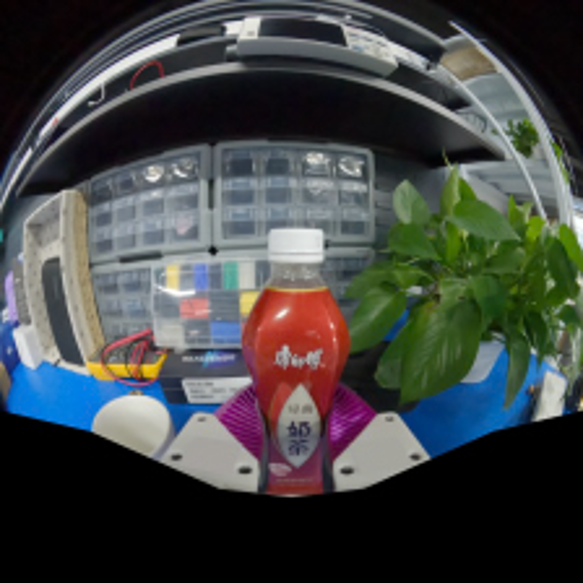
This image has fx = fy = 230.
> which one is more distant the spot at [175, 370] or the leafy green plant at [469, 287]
The spot at [175, 370].
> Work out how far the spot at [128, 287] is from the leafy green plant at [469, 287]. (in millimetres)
Roughly 498 millimetres.
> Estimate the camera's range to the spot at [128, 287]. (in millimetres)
Roughly 346 millimetres.
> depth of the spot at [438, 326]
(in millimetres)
Roughly 164 millimetres.
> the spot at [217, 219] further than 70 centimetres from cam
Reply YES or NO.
NO.
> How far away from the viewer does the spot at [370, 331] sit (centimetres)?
Roughly 22.6 centimetres.
